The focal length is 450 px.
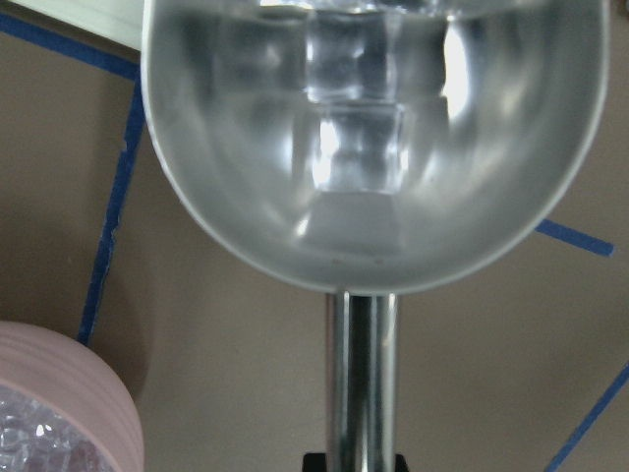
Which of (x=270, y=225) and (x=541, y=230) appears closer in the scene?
(x=270, y=225)

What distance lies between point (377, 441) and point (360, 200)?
0.227 ft

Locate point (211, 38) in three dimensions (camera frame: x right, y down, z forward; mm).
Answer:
(-30, -57, 133)

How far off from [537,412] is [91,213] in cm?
36.5

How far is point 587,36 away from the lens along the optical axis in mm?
121

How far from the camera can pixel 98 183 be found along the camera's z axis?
28.5cm

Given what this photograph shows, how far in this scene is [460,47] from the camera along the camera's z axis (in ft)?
0.47

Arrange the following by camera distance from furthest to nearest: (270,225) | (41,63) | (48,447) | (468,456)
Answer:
(468,456) > (48,447) > (41,63) > (270,225)

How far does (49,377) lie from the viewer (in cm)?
24.6

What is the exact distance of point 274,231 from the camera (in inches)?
5.17

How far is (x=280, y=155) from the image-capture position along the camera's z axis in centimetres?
14.4

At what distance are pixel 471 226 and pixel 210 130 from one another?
0.263 feet

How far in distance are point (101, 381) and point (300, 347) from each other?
0.13m

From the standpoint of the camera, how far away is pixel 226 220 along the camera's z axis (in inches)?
4.85

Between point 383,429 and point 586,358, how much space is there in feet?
1.02

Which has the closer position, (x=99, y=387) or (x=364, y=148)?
(x=364, y=148)

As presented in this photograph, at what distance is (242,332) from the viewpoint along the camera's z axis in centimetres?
33.0

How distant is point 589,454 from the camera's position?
38.3 centimetres

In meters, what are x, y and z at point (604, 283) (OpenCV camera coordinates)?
(0.205, 0.035, 0.322)

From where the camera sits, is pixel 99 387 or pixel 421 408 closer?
pixel 99 387

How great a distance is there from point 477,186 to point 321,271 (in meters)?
0.06

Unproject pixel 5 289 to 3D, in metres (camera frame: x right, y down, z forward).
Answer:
(-0.214, 0.038, 0.312)

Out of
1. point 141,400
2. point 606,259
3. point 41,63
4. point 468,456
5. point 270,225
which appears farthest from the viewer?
point 468,456
